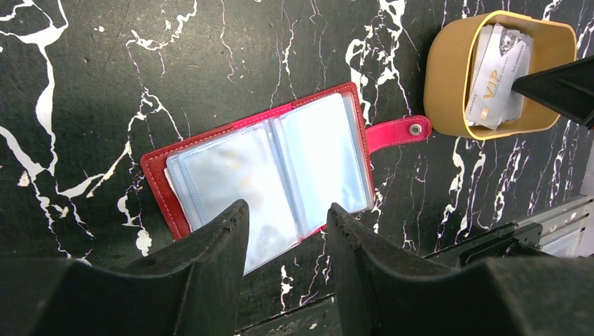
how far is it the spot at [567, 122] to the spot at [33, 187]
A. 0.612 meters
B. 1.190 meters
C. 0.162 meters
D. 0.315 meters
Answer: A. 0.612 meters
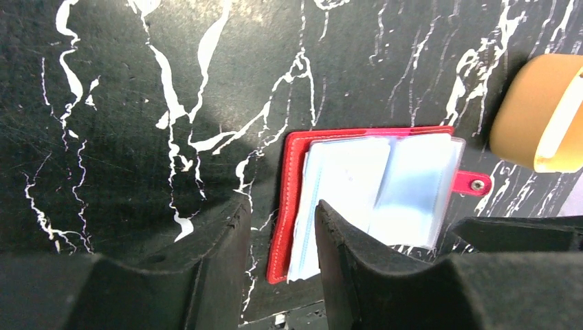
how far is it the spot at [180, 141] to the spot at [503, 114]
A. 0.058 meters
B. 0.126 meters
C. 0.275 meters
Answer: C. 0.275 meters
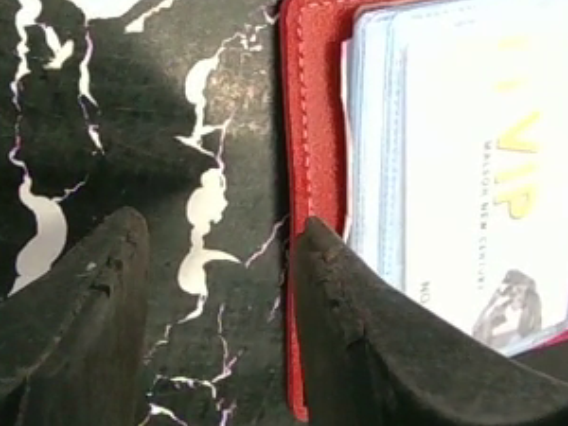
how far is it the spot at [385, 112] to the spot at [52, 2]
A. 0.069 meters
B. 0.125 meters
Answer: A. 0.069 meters
